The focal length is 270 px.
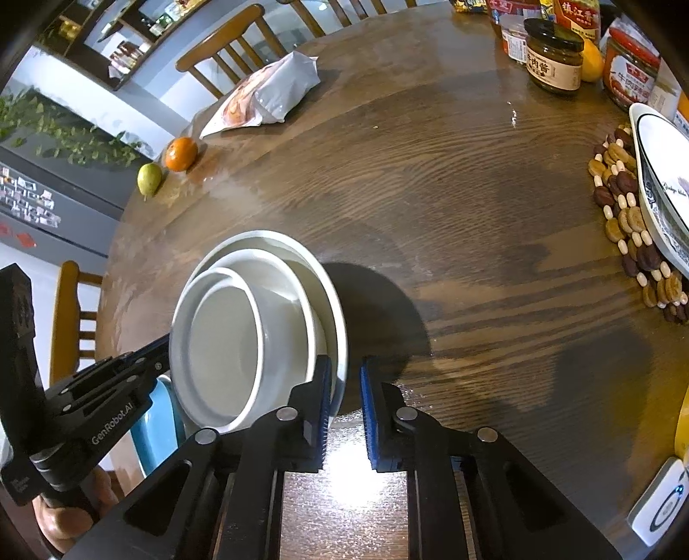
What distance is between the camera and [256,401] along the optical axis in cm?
10.9

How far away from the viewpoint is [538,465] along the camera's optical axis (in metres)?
0.100

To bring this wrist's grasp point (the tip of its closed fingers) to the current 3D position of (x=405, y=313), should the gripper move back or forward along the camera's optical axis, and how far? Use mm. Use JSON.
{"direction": "forward", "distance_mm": 31}

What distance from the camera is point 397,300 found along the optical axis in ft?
0.539

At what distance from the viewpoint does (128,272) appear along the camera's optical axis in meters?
0.383

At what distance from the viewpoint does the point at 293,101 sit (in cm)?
25.3

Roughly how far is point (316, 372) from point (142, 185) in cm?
53.4

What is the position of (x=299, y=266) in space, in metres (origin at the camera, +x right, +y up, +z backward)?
(-0.023, 0.014, -0.137)

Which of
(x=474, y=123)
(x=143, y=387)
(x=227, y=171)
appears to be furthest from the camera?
(x=227, y=171)

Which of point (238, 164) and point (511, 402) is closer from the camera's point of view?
point (511, 402)

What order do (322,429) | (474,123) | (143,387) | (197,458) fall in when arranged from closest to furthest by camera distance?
(197,458), (322,429), (143,387), (474,123)

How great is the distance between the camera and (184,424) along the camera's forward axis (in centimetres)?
18.8

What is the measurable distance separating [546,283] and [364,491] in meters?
0.174

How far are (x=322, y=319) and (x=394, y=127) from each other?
0.600 ft

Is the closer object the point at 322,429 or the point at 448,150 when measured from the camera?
the point at 322,429

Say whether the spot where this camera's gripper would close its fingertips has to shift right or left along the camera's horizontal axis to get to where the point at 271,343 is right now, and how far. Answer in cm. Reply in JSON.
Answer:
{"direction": "left", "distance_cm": 3.2}

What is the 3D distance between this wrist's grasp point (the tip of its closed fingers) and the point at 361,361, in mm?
37

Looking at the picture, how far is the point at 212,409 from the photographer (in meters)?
0.136

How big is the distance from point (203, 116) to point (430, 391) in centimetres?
63.1

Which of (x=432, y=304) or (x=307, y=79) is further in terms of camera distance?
(x=307, y=79)

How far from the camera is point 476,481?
0.052 meters

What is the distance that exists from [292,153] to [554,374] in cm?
29.1

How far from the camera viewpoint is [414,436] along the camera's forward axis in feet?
0.227

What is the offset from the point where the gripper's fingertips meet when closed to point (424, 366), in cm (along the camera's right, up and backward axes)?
(4.7, -0.6, -1.8)

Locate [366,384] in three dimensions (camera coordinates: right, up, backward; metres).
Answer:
(0.009, -0.035, -0.099)

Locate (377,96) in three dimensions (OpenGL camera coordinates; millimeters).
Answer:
(36, 205, -218)

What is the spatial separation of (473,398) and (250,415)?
12.0 cm
